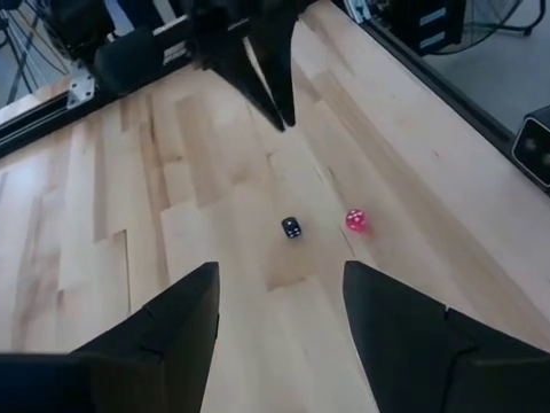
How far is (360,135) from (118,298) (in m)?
0.295

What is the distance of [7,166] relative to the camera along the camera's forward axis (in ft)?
1.861

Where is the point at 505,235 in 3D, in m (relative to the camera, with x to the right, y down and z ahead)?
(0.174, 0.022, 0.290)

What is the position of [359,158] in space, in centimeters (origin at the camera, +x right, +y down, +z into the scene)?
(8.3, -4.7, 37.5)

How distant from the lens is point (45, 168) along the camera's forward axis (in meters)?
0.532

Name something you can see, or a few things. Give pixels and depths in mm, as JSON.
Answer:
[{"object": "black die", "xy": [291, 226], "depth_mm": 334}]

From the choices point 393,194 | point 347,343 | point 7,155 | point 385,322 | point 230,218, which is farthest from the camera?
point 7,155

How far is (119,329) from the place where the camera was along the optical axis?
6.3cm

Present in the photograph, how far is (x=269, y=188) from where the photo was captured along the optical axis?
15.15 inches

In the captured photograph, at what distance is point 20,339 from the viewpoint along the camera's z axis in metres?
0.360

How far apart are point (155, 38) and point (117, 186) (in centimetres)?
28.4

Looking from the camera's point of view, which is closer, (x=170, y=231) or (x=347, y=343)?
(x=347, y=343)

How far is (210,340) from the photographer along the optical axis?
89 mm

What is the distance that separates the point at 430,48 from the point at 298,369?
0.651 m

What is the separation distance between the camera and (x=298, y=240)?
339mm

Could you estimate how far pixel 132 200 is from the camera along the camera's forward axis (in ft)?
1.427

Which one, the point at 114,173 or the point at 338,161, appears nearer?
the point at 338,161

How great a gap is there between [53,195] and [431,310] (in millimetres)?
533
